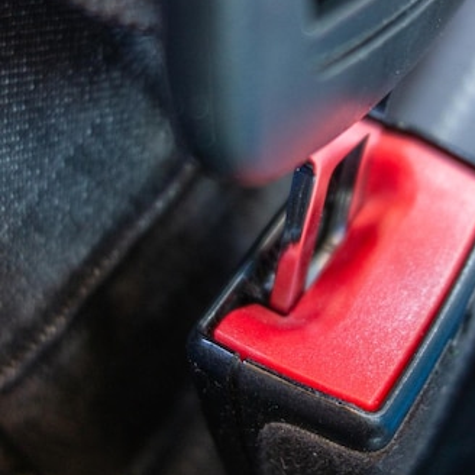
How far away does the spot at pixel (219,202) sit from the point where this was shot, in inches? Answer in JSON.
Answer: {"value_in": 7.4}
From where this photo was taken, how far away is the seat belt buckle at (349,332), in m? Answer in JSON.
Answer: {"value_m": 0.145}
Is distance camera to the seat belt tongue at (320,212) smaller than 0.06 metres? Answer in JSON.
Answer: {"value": false}
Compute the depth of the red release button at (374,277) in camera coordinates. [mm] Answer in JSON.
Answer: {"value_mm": 150}
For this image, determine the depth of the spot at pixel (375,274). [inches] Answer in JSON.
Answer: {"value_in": 5.9}
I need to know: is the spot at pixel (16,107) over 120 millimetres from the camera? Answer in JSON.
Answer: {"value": true}
